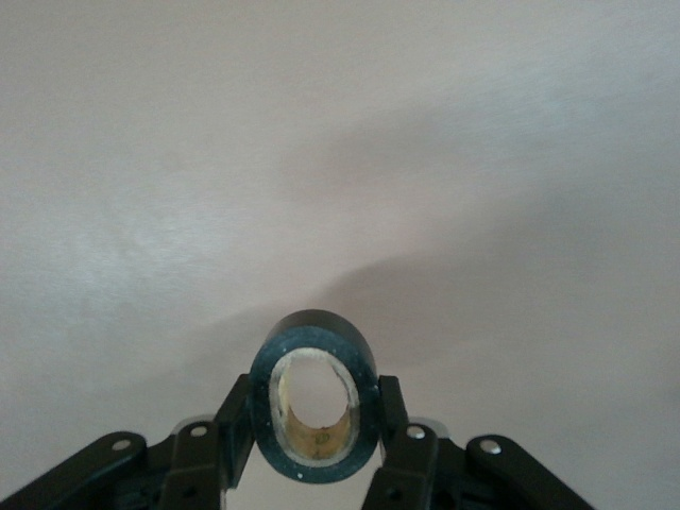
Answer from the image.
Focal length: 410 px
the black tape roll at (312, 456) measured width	4.3 centimetres
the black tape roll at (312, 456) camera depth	14.2 centimetres
